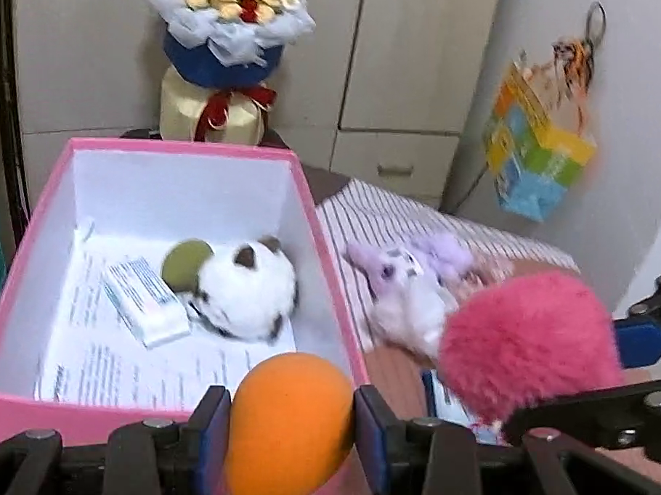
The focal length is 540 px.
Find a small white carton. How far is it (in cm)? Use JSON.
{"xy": [147, 300], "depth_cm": 42.1}
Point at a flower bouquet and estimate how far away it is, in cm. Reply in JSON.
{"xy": [229, 14], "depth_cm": 73.9}
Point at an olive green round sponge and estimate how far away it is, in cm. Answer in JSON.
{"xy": [184, 263], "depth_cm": 45.0}
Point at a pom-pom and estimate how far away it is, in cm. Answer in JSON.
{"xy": [529, 344], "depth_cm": 14.8}
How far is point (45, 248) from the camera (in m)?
0.37
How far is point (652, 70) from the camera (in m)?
0.71
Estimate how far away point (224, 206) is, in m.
0.50
